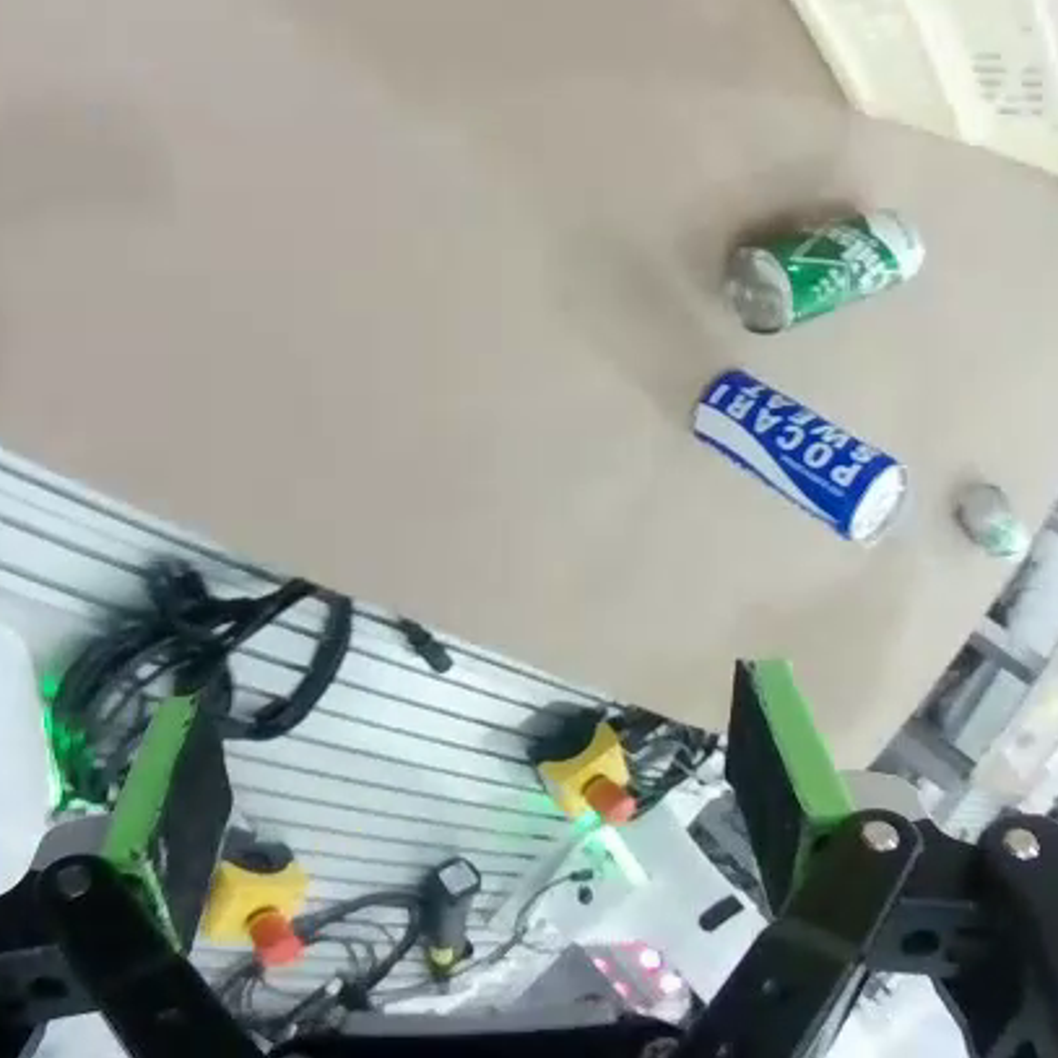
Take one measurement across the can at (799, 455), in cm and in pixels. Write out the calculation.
Physical size ≈ 4.8 cm
Opposite edges: (777, 489), (824, 419)
Size in pixels = √((824 − 777)² + (489 − 419)²) = 84 px
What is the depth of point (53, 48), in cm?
30.5
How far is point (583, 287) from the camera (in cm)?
47.6
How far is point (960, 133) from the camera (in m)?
0.446
